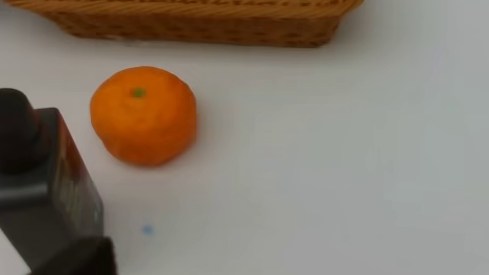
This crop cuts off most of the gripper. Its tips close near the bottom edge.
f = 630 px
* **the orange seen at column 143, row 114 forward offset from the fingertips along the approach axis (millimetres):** 299
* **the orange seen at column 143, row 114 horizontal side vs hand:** left
